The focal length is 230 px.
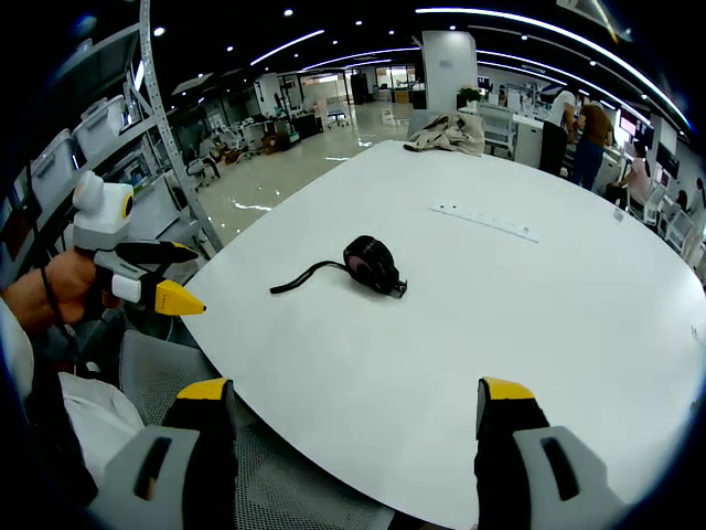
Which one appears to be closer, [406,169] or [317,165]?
[406,169]

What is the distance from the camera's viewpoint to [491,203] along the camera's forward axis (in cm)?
56.1

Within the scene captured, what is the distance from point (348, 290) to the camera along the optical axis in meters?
0.417

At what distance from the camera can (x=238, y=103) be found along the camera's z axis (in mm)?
4273

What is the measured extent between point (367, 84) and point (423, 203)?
21.736ft

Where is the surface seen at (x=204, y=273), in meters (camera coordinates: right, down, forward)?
(-0.402, 0.000, 0.523)

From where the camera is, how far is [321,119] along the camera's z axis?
15.356ft

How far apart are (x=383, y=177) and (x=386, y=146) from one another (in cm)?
39.6

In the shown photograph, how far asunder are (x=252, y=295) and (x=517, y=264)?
0.550 metres

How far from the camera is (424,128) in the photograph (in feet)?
3.474

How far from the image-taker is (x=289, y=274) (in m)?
0.468

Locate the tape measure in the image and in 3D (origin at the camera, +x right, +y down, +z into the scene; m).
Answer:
(374, 264), at (0.027, -0.014, 0.360)

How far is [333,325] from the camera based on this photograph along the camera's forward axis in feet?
1.213

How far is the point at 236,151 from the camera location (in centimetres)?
411.2

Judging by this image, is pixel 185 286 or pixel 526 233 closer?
pixel 526 233

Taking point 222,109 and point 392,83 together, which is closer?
point 222,109

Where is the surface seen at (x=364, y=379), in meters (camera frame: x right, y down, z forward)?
(0.010, 0.147, 0.301)

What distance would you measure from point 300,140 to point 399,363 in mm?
5310
